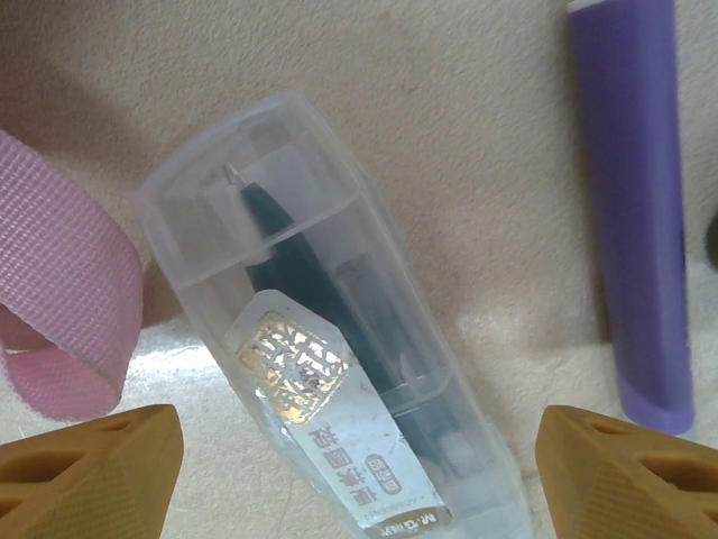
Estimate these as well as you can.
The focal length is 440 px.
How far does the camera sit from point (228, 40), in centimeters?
The camera is separated from point (228, 40) by 8.4 cm.
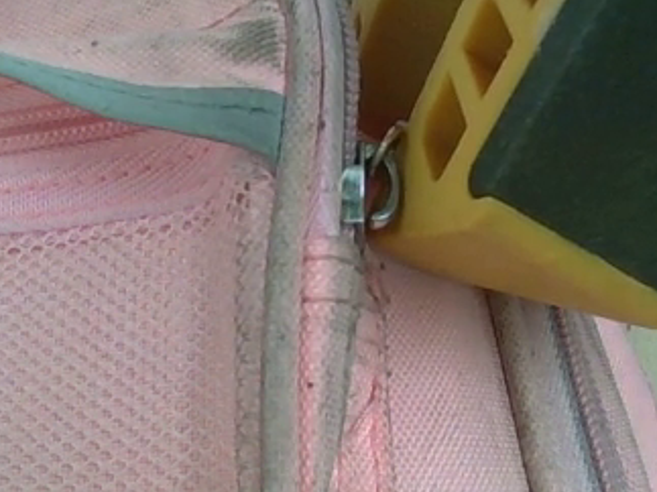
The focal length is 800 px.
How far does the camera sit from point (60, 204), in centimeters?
The camera is separated from point (60, 204) by 16.4 cm.
